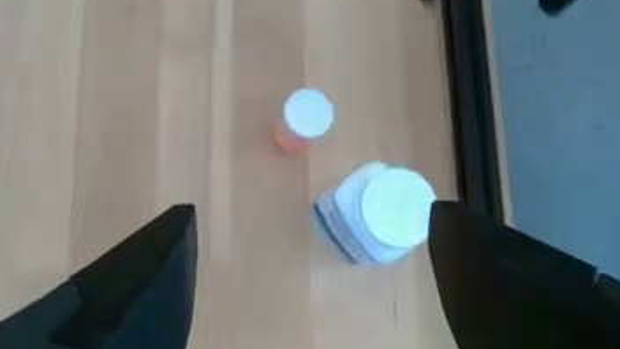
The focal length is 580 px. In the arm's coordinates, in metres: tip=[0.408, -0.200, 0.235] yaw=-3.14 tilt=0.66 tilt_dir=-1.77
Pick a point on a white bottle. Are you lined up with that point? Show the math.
White bottle: at (376, 210)
Going straight down, the gripper lands at: (223, 281)
Error right in the picture ≈ 0.066 m
Error up in the picture ≈ 0.031 m
Picture right, in the arm's axes = (cos(yaw), sin(yaw)) = (cos(-3.14), sin(-3.14)) = (-1.000, -0.002)
Picture up, in the arm's axes = (-sin(yaw), cos(yaw)) = (0.002, -1.000)
Move = error right · picture right + error up · picture up = 0.066 · (-1.000, -0.002) + 0.031 · (0.002, -1.000) = (-0.066, -0.031) m
New position = tip + move = (0.408, -0.200) + (-0.066, -0.031) = (0.342, -0.231) m
Distance to move = √((-0.066)² + (-0.031)²) = 0.073 m
Lined up (within 0.02 m)? 0.073 ≥ 0.02, so no
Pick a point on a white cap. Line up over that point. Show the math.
White cap: at (309, 110)
Going straight down, the gripper lands at: (223, 281)
Error right in the picture ≈ 0.038 m
Error up in the picture ≈ 0.087 m
Picture right, in the arm's axes = (cos(yaw), sin(yaw)) = (cos(-3.14), sin(-3.14)) = (-1.000, -0.002)
Picture up, in the arm's axes = (-sin(yaw), cos(yaw)) = (0.002, -1.000)
Move = error right · picture right + error up · picture up = 0.038 · (-1.000, -0.002) + 0.087 · (0.002, -1.000) = (-0.038, -0.087) m
New position = tip + move = (0.408, -0.200) + (-0.038, -0.087) = (0.370, -0.287) m
Distance to move = √((-0.038)² + (-0.087)²) = 0.095 m
Already lined up (within 0.02 m)? 0.095 ≥ 0.02, so no
